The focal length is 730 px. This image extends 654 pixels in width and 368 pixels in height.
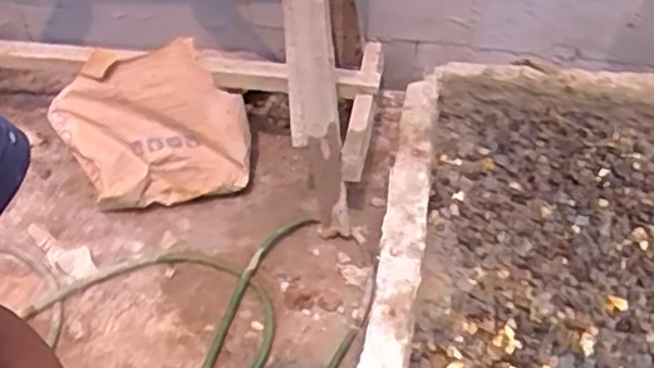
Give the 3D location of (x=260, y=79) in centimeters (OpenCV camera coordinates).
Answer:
(-14.7, -23.0, 161.5)

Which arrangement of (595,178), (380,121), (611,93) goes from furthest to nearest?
(380,121) > (611,93) > (595,178)

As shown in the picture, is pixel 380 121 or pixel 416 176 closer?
pixel 416 176

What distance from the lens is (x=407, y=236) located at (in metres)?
1.397

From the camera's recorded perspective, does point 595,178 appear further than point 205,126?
No

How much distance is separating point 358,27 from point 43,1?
824 millimetres

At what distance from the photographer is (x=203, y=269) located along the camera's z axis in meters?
1.620

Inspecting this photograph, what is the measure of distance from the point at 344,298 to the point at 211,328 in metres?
0.288

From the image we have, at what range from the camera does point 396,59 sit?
72.71 inches

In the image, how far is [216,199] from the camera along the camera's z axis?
1.725 meters

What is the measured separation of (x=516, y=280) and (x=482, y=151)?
33.1 centimetres

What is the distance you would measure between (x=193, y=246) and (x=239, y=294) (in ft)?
0.625

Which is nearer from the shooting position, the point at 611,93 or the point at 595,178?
the point at 595,178

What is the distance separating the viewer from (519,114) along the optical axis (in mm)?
1655

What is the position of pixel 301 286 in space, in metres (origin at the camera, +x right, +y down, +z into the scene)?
(-0.055, 0.224, 1.588)

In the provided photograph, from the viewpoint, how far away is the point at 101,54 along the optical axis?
1.658m

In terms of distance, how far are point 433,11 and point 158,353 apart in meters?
0.992

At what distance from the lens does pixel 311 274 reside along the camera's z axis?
1.618m

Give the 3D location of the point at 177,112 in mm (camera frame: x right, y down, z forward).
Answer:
(-341, -163, 1667)

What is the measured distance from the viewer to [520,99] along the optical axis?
5.459 feet

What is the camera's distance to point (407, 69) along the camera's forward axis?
185.9 centimetres

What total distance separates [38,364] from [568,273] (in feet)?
3.771

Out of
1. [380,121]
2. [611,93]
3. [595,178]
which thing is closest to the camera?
[595,178]
